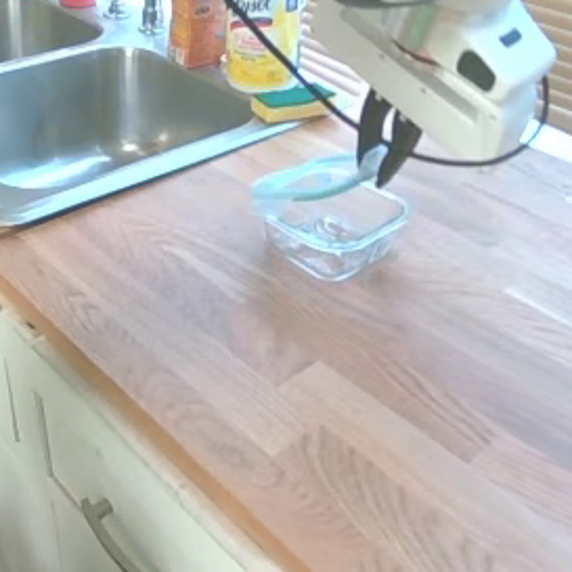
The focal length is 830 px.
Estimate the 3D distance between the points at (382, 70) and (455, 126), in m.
0.076
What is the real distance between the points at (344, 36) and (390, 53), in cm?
4.8
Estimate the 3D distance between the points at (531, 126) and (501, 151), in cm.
2.7
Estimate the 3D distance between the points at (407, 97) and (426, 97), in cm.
1.9
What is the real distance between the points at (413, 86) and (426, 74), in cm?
1.6
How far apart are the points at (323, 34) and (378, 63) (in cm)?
6.0
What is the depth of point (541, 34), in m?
0.583
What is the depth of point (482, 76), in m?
0.566
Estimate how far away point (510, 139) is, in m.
0.585
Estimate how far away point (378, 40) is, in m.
0.652
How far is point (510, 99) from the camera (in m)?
0.558
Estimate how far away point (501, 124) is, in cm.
58.1
